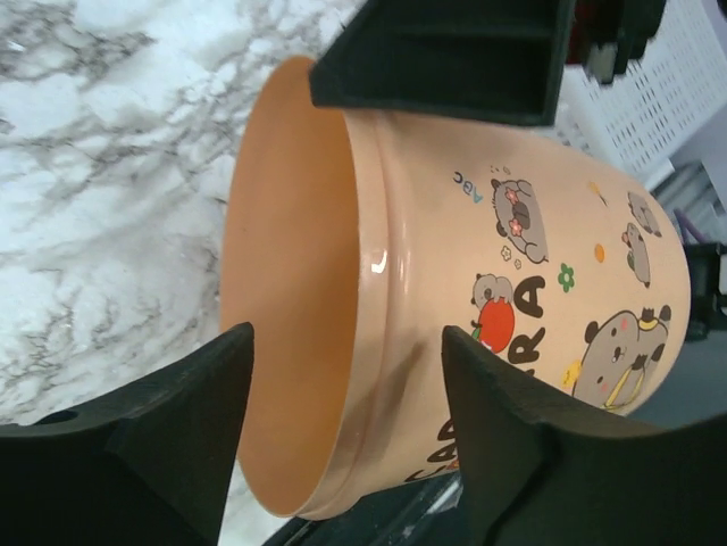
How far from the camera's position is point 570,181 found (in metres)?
0.218

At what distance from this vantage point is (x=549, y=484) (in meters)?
0.062

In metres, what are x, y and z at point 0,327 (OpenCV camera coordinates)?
(-0.239, 0.032, 0.287)

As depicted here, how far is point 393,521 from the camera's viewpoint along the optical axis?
0.386 metres

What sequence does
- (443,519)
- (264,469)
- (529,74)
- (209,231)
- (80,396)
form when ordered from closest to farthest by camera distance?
(529,74) < (264,469) < (80,396) < (209,231) < (443,519)

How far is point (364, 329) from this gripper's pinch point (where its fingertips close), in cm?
0.9

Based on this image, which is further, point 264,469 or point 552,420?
point 264,469

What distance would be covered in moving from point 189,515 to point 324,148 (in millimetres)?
198

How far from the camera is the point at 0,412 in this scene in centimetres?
28.2

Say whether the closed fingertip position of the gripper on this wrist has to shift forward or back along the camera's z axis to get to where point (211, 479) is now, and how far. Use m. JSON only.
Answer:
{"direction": "back", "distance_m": 0.042}

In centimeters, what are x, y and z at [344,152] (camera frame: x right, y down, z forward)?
(-1.2, -6.9, 24.6)

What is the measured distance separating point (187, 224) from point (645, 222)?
309mm

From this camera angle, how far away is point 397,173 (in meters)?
0.153

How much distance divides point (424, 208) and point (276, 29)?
32.4 centimetres

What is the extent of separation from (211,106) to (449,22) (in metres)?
0.289

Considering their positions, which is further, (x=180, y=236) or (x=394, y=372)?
(x=180, y=236)

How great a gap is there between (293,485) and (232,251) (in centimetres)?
16.9

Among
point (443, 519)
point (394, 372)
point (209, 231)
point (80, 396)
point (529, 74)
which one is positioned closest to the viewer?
point (529, 74)

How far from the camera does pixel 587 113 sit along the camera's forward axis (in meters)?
0.412

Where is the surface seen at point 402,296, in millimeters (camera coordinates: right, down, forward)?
(12, 6, 147)

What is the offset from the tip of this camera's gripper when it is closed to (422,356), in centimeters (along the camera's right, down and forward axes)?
(2.6, 0.8, 0.6)

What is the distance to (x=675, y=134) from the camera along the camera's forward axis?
46.8cm

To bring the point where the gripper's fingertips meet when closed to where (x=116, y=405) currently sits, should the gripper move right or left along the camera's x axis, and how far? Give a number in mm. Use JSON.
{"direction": "left", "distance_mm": 40}

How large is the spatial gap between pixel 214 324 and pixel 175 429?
268 millimetres

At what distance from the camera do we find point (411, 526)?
39.2 cm

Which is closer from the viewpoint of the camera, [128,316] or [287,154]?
[287,154]

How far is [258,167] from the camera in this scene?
284 millimetres
